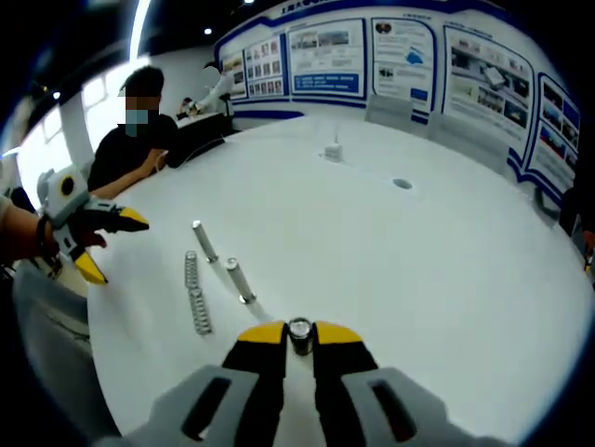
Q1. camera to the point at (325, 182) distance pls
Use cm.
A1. The depth is 35.9 centimeters.

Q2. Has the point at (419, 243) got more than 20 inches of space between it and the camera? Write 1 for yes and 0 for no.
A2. 0

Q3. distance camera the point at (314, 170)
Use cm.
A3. About 39.6 centimeters from the camera.

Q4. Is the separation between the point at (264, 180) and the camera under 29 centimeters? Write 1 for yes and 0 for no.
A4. 0

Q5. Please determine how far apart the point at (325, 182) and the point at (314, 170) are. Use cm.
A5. 5.4 centimeters

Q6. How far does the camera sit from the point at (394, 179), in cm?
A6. 36.8 centimeters from the camera.

